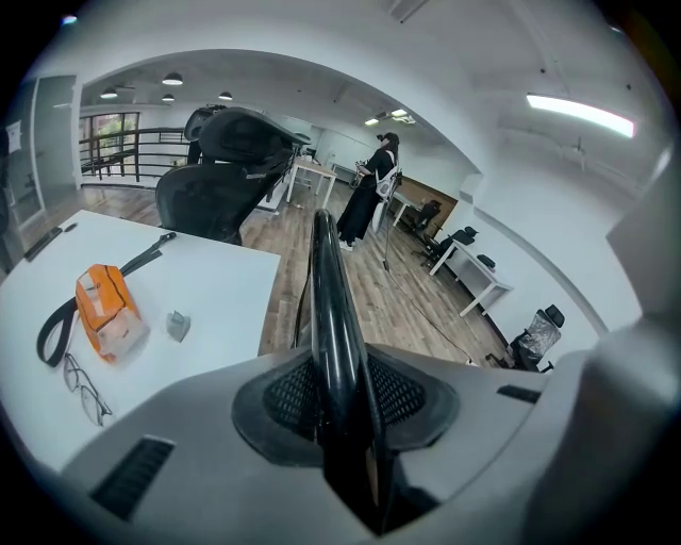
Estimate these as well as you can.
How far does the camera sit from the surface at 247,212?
0.685 m
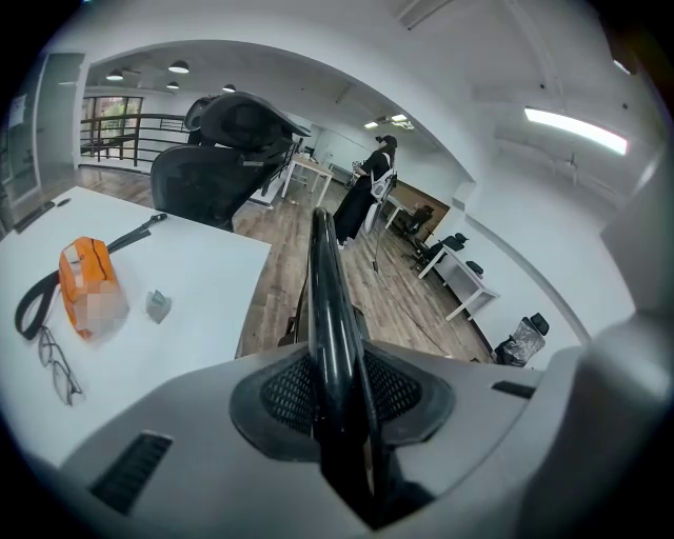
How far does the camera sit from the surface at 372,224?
2.020 m
